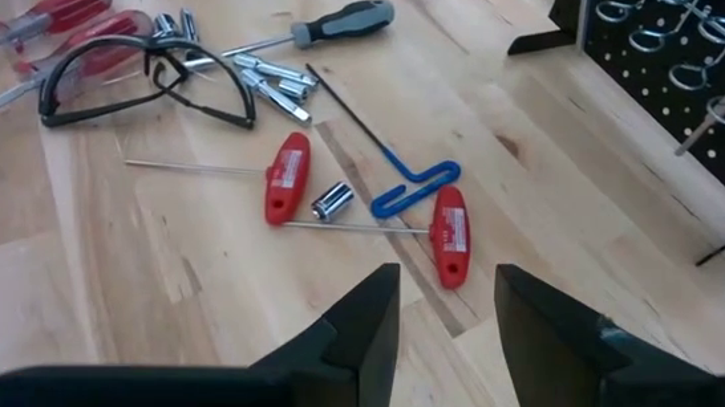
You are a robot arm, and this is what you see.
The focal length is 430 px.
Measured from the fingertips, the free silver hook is 31.0 cm away.
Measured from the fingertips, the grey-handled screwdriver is 34.6 cm away.
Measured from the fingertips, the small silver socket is 18.9 cm away.
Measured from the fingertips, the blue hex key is 21.1 cm away.
